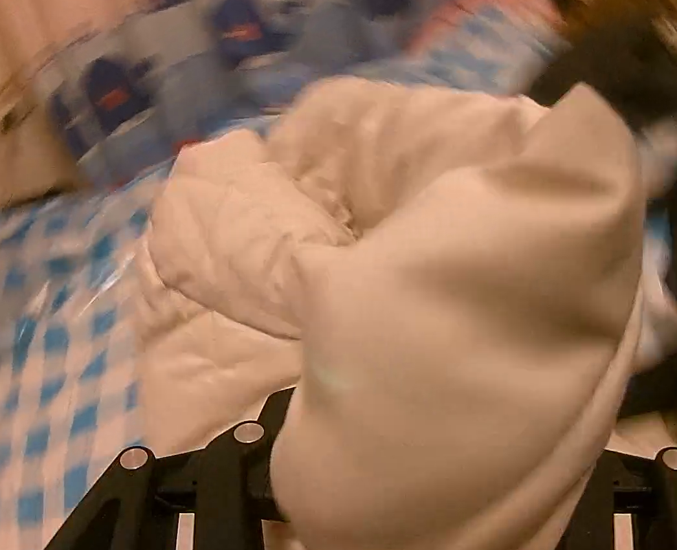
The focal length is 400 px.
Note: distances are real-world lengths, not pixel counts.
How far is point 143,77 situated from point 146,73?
19mm

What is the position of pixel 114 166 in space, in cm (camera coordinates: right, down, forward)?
(-64.5, -29.1, 97.0)

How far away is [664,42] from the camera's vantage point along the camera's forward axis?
0.42 m

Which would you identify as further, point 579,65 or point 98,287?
point 98,287

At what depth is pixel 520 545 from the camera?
5.2 centimetres

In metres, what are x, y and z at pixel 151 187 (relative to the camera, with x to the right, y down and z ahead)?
(-0.405, -0.178, 0.769)

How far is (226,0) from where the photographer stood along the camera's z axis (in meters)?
0.84

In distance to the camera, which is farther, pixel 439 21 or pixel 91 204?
pixel 439 21

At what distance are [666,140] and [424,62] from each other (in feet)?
2.06

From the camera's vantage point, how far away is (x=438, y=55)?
2.924 ft

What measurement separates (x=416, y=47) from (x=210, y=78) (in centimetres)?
58.9

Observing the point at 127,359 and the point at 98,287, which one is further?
the point at 98,287

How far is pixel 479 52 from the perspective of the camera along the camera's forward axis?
86.4 centimetres

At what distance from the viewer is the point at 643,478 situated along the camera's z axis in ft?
0.18

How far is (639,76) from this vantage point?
0.41 m

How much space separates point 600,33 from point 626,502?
2.395ft

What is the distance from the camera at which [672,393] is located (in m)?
0.15
